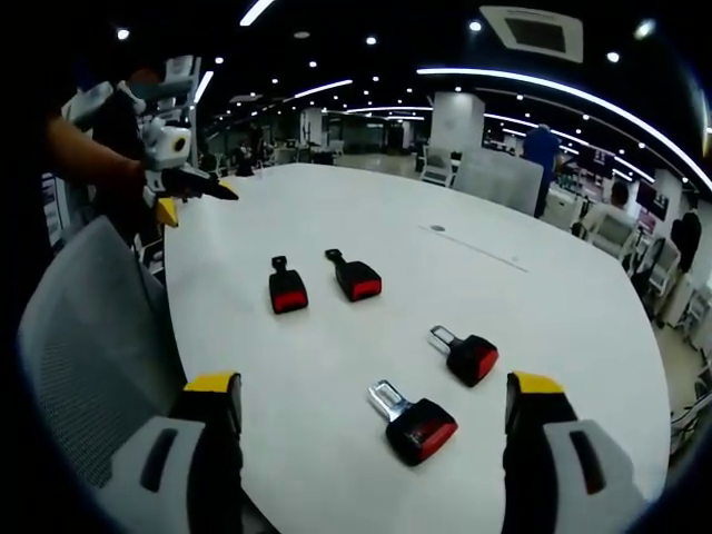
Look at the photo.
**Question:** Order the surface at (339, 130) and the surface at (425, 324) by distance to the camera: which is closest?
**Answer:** The surface at (425, 324).

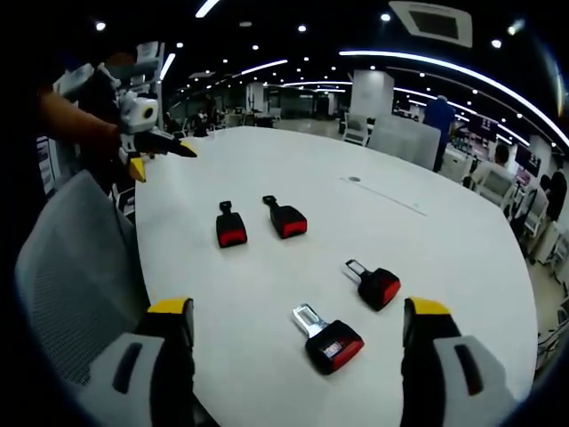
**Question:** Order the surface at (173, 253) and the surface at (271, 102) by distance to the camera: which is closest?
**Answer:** The surface at (173, 253).

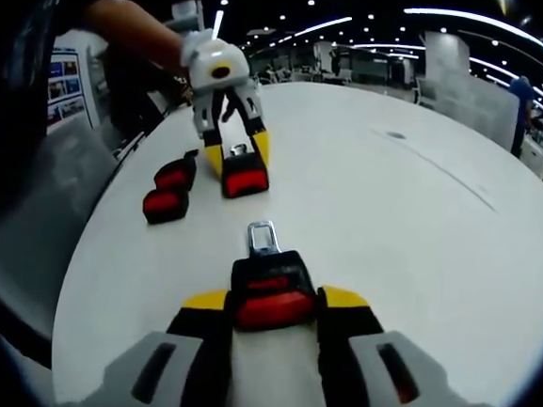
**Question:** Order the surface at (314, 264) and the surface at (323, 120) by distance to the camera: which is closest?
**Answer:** The surface at (314, 264).

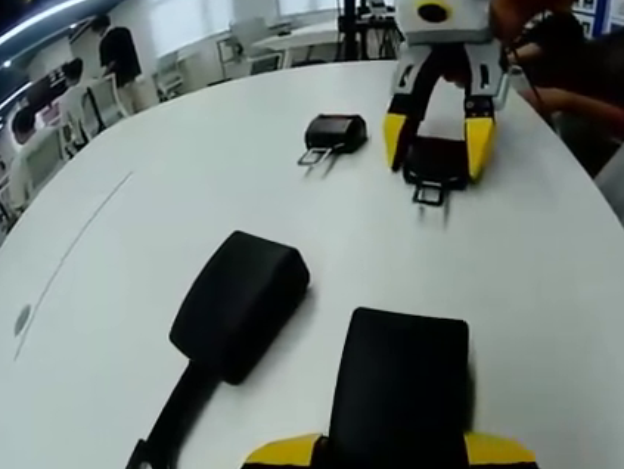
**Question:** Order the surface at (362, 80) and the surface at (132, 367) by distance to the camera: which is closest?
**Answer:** The surface at (132, 367).

